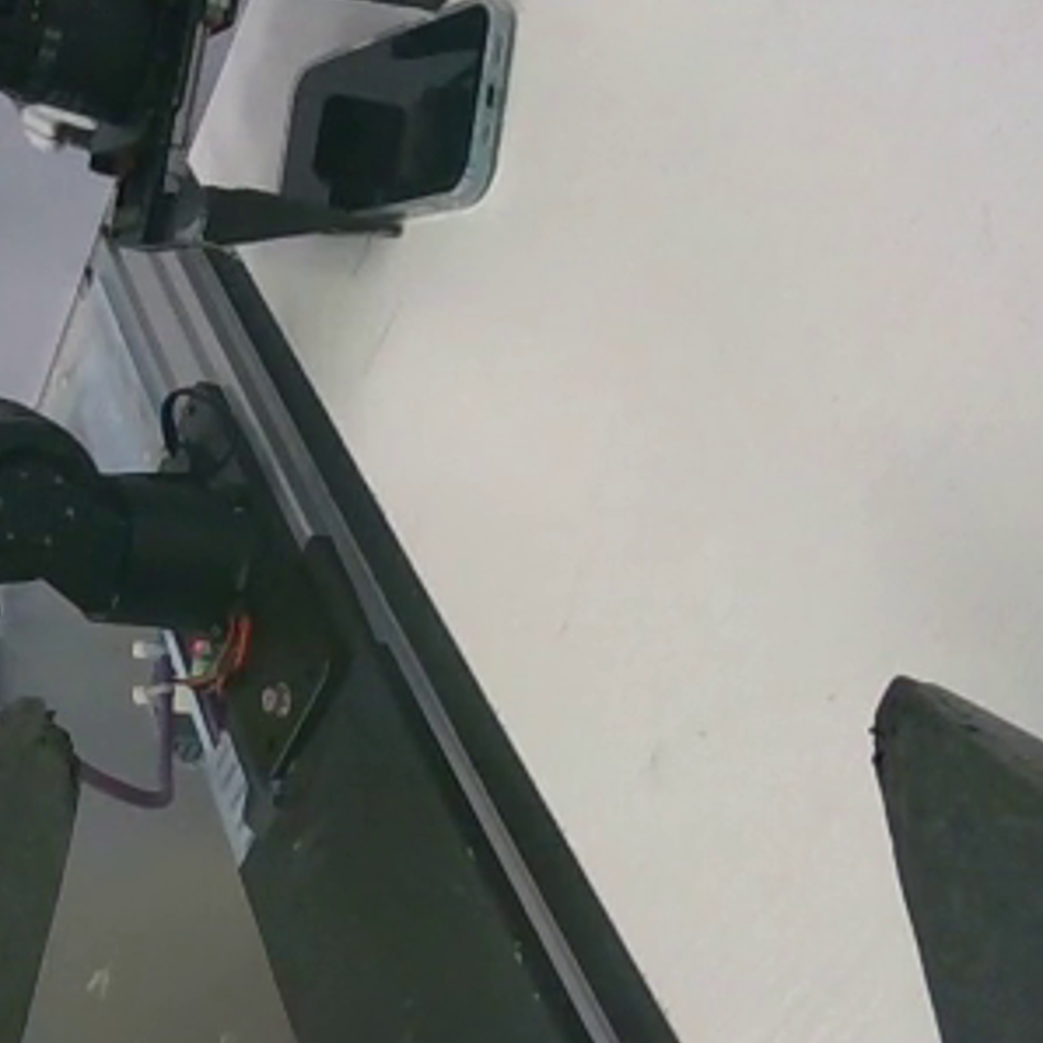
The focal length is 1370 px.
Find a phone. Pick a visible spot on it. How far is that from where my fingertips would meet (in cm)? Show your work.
Where the fingertips would meet: at (474, 718), depth ≈ 14.9 cm
Phone: at (400, 117), depth ≈ 52.3 cm
Ahead = object depth - fingertip depth = 52.3 - 14.9 = 37.4 cm
Right of the fingertips ≈ -3.2 cm
Down from the fingertips ≈ -18.6 cm
Straight-line distance = √(ahead² + right² + down²) = √(37.4² + (-3.2)² + (-18.6)²) = 41.9 cm
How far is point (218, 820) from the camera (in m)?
0.595
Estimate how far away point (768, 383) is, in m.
0.367
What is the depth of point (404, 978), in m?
0.464
